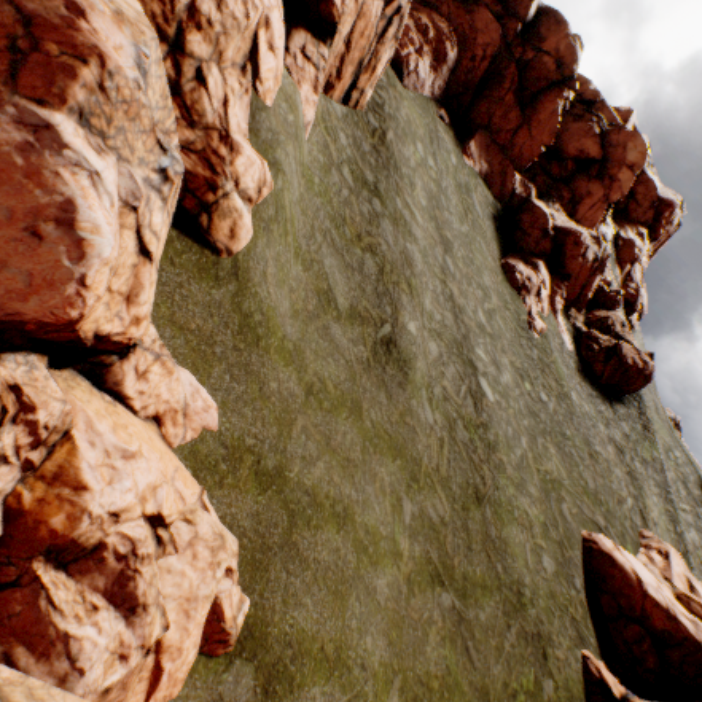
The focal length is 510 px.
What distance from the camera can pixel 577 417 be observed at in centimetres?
3504

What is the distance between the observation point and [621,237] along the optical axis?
5772 cm

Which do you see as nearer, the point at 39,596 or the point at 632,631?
the point at 39,596

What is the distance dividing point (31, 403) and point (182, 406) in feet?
13.5

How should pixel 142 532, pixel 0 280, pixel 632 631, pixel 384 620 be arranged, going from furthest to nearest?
pixel 632 631 → pixel 384 620 → pixel 142 532 → pixel 0 280

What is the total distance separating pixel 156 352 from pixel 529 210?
37190mm

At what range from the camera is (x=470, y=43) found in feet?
117

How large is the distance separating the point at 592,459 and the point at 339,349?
2420 cm

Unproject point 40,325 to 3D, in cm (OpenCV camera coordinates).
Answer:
(-373, -31, 601)

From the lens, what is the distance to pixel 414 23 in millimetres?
32846

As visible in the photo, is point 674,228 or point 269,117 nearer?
point 269,117

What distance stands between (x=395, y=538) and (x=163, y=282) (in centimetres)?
1104

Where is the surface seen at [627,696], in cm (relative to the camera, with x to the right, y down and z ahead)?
(1124, 1405, 2097)

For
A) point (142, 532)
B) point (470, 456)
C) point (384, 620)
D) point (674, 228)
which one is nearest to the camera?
point (142, 532)

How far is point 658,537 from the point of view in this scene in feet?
115

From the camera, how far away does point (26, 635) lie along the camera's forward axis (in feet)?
22.4

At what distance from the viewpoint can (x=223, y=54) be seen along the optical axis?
42.7 feet

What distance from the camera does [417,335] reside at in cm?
2115

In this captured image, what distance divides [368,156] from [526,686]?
22258 millimetres

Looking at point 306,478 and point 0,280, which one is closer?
point 0,280

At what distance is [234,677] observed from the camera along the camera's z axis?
10.3 meters

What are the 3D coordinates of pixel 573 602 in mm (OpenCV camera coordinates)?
(10314, 11671, 23881)

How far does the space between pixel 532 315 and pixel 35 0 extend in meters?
34.8
